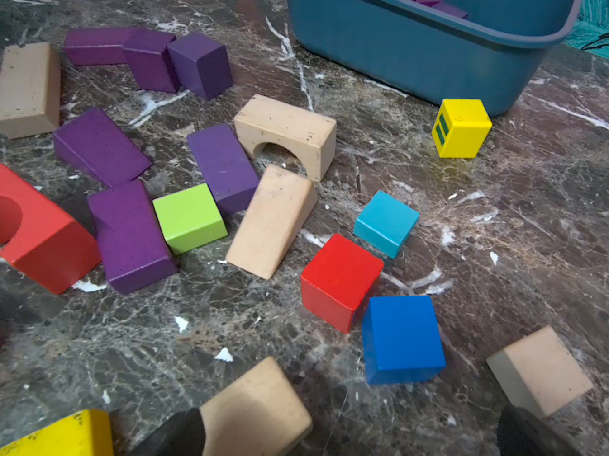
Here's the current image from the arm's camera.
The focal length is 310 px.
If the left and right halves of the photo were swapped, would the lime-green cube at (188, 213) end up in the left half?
no
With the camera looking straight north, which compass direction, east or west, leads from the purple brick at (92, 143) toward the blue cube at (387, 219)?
east
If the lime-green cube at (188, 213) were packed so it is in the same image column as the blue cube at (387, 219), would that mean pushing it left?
no
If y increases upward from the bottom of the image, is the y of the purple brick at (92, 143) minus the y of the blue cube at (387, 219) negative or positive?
positive
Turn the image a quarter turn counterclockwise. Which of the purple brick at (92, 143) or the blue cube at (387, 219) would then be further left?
the purple brick
